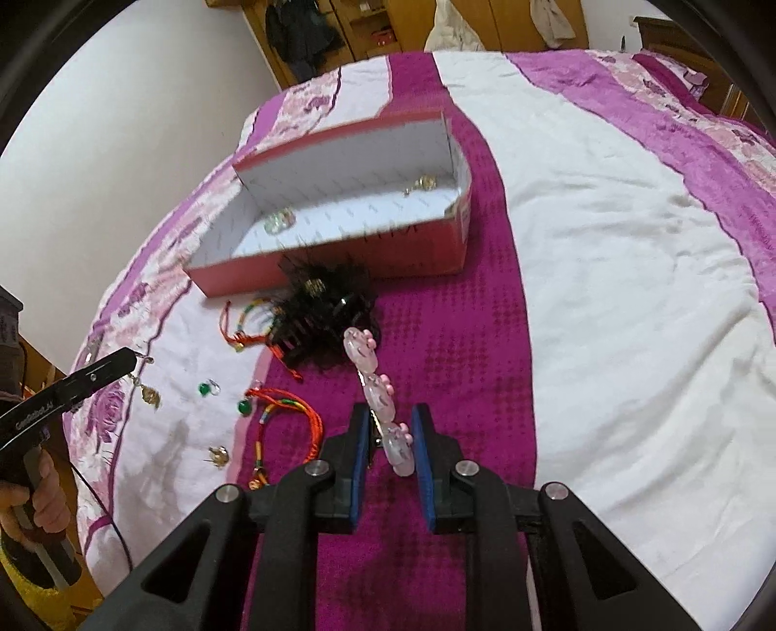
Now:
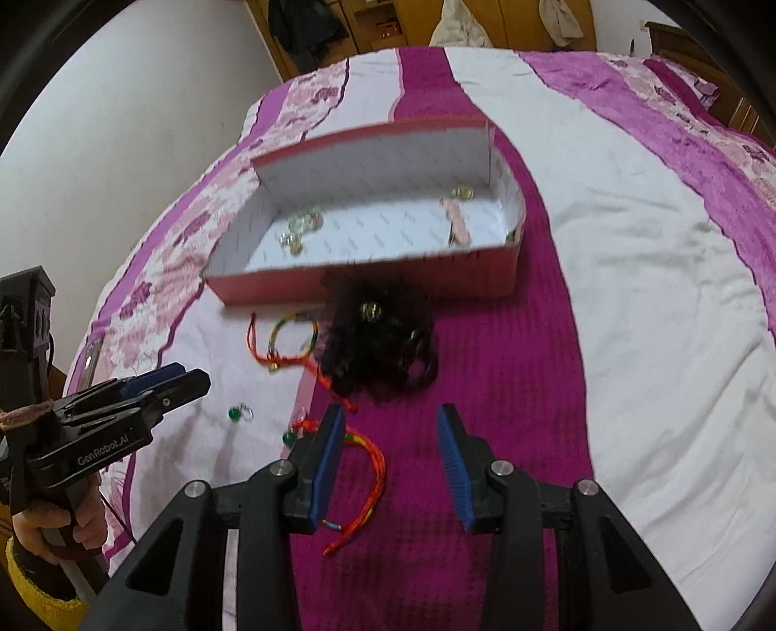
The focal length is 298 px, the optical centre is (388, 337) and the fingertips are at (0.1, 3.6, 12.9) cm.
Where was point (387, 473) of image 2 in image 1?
[323, 437]
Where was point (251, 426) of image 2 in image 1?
[217, 400]
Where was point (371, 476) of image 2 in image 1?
[309, 441]
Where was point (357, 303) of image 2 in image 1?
[304, 280]
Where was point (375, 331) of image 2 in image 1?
[318, 305]
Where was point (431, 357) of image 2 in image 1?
[373, 329]
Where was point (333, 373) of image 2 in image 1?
[284, 347]
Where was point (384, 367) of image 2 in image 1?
[329, 339]
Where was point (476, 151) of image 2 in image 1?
[438, 143]
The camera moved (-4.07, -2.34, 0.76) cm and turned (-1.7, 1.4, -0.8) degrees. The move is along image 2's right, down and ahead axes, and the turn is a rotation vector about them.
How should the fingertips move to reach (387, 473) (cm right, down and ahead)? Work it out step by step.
In image 1: (323, 437)
Lens distortion: small
With the camera's turn undone = (323, 437) rotated by (1.7, -1.4, 0.8) degrees = (315, 427)
Shift in x = 315 − 387 = -72 px
Pixels from centre = 315 − 388 = -73 px
Depth = (focal length × move right − pixels from centre × move ahead) / shift = (298 × (-4.07) − (-73) × 0.76) / (-72) = (-1212.86 − (-55.48)) / (-72) = -1157.38 / (-72) = 16.1 cm
Right of the camera ≈ -0.1 cm
Down from the camera ≈ 7.9 cm
From the fingertips = (right, down, depth) − fingertips = (-0.1, 7.9, 16.1) − (0.1, 3.6, 12.9) = (-0.2, 4.3, 3.2) cm
Would closing now pinch that exact spot? no
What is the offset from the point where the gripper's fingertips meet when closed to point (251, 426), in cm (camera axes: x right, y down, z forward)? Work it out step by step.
In image 1: (217, 400)
Lens distortion: too large to triangulate
Estimated depth ≈ 19.0 cm
Right of the camera ≈ -9.8 cm
Down from the camera ≈ 6.4 cm
From the fingertips = (right, down, depth) − fingertips = (-9.8, 6.4, 19.0) − (0.1, 3.6, 12.9) = (-9.9, 2.8, 6.1) cm
Would closing now pinch that exact spot? no
